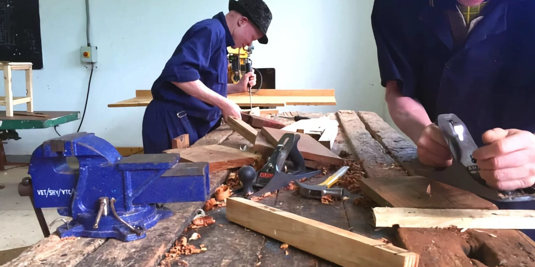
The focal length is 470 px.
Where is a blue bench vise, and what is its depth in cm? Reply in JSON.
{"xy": [109, 187], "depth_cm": 90.7}
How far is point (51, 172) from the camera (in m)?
0.904
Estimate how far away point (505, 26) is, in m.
1.123
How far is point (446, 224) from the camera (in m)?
0.923
